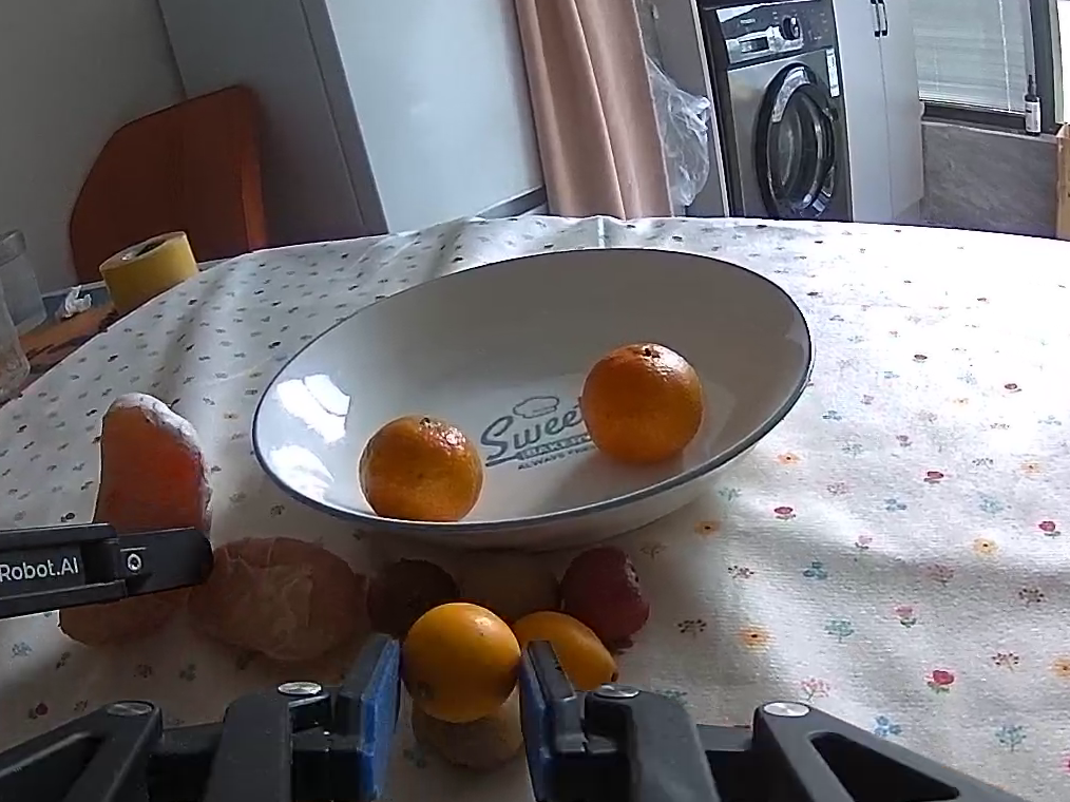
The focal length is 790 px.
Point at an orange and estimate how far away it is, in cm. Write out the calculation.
Position in the image: (643, 396)
Edges: (580, 403), (703, 403)
Size in pixels = 703 − 580 = 123 px
True size ≈ 4.1 cm
Depth = focal length × true size ÷ size in pixels = 790 × 4.1 ÷ 123 = 26.3 cm
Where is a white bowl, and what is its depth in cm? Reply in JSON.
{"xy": [491, 348], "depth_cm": 35.4}
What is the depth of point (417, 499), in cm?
24.2
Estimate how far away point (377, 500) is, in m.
0.248
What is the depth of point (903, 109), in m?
2.055
